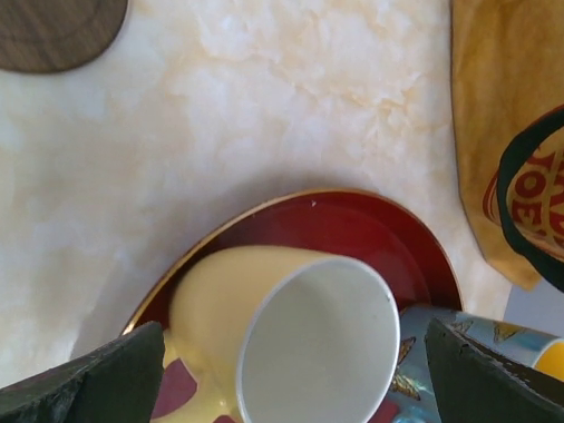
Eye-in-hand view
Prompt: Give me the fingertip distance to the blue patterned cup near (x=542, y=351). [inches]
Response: The fingertips are 7.1 inches from the blue patterned cup near (x=542, y=351).

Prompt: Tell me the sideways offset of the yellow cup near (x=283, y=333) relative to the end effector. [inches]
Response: Estimate: 0.4 inches left.

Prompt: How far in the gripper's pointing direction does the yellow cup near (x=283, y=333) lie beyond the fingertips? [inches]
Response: Around 1.7 inches to go.

